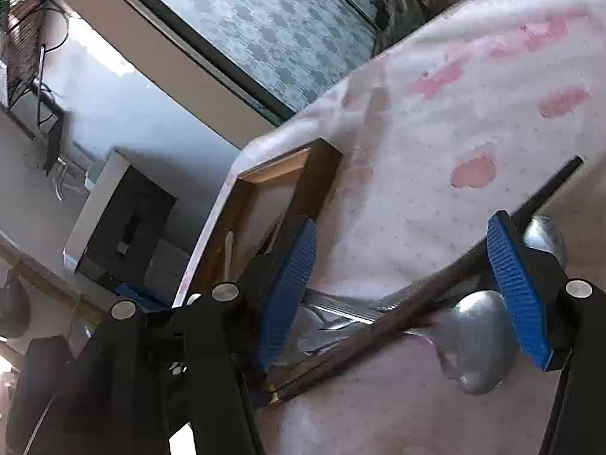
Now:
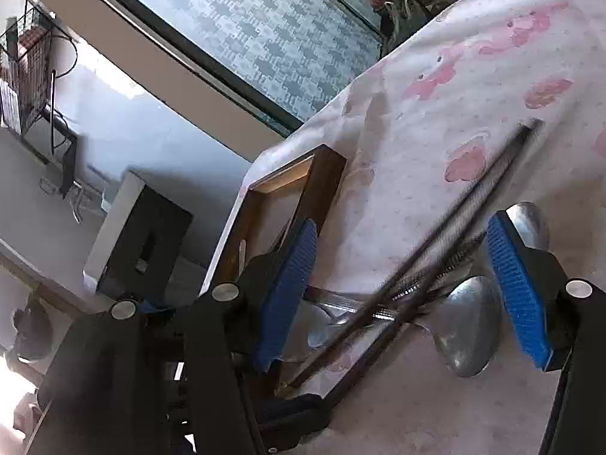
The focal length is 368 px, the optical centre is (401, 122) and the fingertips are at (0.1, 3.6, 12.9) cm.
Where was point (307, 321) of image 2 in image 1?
[300, 324]
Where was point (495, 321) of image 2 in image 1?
[507, 339]
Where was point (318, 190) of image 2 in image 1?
[313, 185]
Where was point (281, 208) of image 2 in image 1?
[272, 201]
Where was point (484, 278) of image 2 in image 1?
[494, 293]
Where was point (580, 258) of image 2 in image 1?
[595, 277]
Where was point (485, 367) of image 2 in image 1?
[496, 386]
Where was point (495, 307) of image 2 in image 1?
[507, 324]
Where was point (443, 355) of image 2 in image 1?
[448, 370]
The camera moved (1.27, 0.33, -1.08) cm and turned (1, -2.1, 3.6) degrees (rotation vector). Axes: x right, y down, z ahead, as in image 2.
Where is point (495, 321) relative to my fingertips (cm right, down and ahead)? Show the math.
Match in image 1: (507, 339)
Lens distortion: too large to triangulate
Depth ~ 13.0 cm
Right of the camera ~ 3.8 cm
Down from the camera ~ 8.0 cm
Offset = (right, down, depth) - fingertips = (3.8, 8.0, 13.0) - (0.1, 3.6, 12.9) = (3.7, 4.4, 0.1) cm
If I closed now, would that point be between the fingertips? no
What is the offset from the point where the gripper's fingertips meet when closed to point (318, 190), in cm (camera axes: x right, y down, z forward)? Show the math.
Match in image 1: (313, 185)
Lens distortion: small
Without the rotation = (313, 185) rotated by (-1, 2.1, -3.6) degrees = (331, 196)
Disparity in x = 331 - 318 = 13 px
Pixels from centre = 331 - 401 = -70 px
Depth = (focal length * move right - pixels from centre * move ahead) / disparity = (368 * 1.27 - (-70) * (-1.08)) / 13 = (467.36 - 75.6) / 13 = 391.76 / 13 = 30.1 cm
Right of the camera ~ -6.9 cm
Down from the camera ~ 5.7 cm
Offset = (right, down, depth) - fingertips = (-6.9, 5.7, 30.1) - (0.1, 3.6, 12.9) = (-7.0, 2.1, 17.2) cm
If I closed now, would that point be between the fingertips? no
